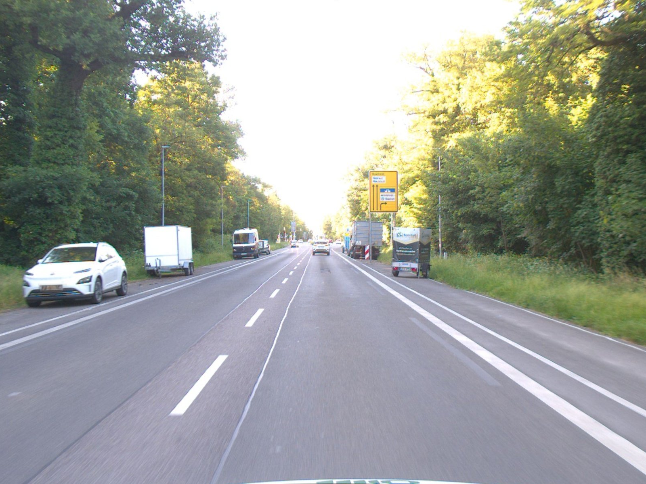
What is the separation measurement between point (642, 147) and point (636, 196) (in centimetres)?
350

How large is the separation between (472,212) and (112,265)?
89.6 feet

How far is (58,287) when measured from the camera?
16.3m

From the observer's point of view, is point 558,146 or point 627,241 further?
point 558,146

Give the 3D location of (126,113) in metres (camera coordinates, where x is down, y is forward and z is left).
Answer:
(-9.95, 53.32, 15.96)

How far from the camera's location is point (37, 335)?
1156 cm

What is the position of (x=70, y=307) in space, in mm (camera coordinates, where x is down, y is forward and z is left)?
(1615, 17034, 6554)

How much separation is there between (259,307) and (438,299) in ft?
18.2

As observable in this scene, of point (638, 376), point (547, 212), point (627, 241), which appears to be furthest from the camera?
point (547, 212)

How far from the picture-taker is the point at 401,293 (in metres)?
19.9

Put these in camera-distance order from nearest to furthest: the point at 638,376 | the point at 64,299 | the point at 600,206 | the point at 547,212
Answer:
the point at 638,376, the point at 64,299, the point at 600,206, the point at 547,212

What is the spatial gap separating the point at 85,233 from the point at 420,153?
1523 inches

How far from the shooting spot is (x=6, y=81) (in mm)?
32352

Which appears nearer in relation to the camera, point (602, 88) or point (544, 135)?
point (602, 88)

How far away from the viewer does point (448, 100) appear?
2188 inches

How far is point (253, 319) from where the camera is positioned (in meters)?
12.8

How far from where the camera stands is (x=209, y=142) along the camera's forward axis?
63.6 metres

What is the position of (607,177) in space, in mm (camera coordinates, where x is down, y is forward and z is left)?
(-2161, 22634, -9935)

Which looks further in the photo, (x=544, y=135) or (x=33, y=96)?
(x=33, y=96)

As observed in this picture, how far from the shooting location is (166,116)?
6000 centimetres

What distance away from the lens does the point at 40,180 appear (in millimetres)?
28135

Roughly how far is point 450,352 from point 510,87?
45.9ft

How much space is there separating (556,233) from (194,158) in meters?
42.4
